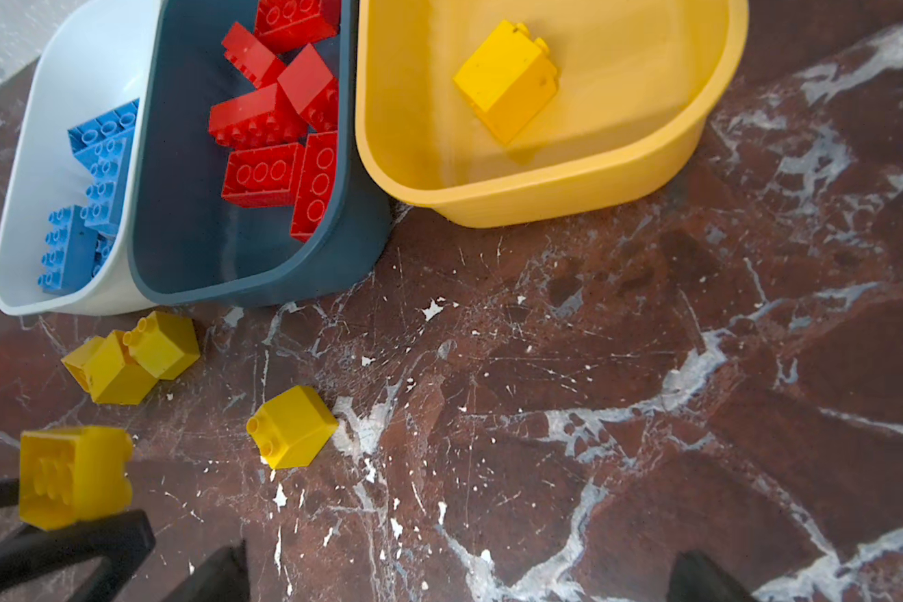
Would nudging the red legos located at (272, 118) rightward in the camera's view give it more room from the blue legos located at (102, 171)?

yes

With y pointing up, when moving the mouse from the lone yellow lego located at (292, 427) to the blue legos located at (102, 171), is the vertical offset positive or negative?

positive

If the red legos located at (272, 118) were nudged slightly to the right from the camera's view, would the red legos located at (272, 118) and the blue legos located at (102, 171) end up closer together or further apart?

further apart

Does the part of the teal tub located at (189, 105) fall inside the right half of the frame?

no

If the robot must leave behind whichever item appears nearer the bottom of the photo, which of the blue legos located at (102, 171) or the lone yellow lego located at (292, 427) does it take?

the blue legos

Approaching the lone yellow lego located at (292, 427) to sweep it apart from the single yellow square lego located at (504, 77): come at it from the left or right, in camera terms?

right

